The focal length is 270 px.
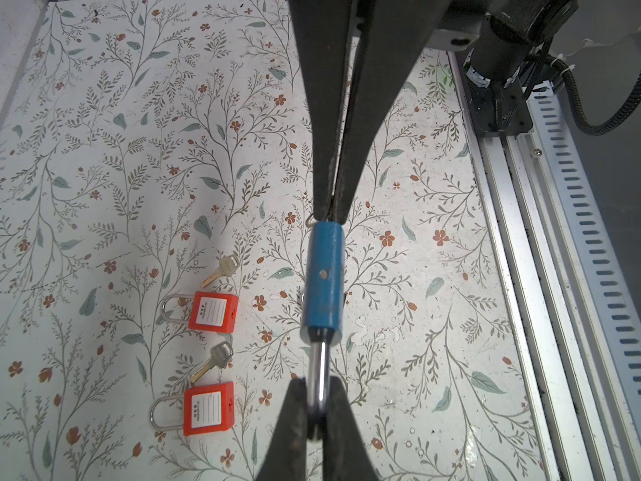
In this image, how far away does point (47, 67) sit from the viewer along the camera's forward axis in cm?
44.8

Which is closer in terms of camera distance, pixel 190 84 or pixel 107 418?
pixel 107 418

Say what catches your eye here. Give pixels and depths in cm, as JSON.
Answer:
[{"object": "aluminium rail", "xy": [536, 249], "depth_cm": 32.3}]

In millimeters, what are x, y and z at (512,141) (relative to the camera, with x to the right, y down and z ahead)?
(254, -123, 362)

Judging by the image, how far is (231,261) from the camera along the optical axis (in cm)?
33.0

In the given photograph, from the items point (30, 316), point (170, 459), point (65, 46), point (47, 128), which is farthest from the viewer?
point (65, 46)

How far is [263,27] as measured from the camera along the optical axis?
447 mm

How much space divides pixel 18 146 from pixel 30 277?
0.21 metres

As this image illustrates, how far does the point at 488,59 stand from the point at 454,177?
150 mm

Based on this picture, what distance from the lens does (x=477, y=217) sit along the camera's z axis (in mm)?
334

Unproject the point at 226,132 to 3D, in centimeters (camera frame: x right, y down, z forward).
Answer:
(-13.7, -14.8, 38.9)

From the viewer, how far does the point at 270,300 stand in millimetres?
316

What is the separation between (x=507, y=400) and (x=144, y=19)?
0.75 m

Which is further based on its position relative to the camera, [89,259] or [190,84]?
[190,84]

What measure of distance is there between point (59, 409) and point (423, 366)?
400 mm

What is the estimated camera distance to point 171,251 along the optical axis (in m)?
0.34

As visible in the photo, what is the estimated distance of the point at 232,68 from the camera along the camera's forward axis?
1.392 ft

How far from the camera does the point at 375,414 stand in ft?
0.91
